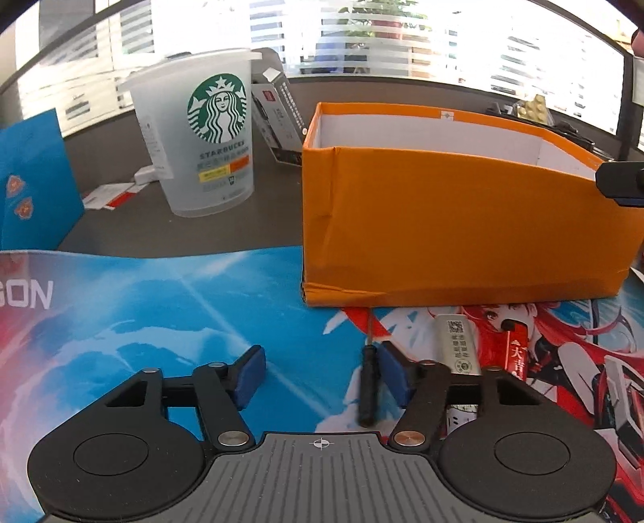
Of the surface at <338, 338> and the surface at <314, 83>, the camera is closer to the surface at <338, 338>.
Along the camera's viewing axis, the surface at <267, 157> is 42.3 centimetres out.
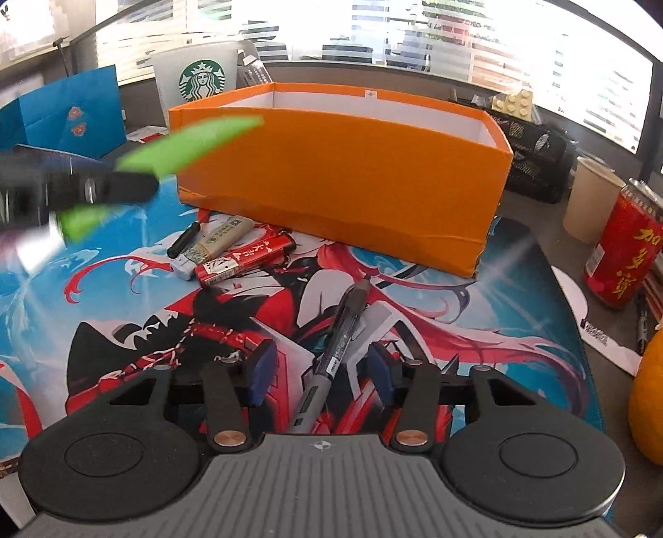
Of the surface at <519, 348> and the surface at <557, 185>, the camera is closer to the surface at <519, 348>.
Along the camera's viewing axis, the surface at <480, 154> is 16.1 centimetres out.
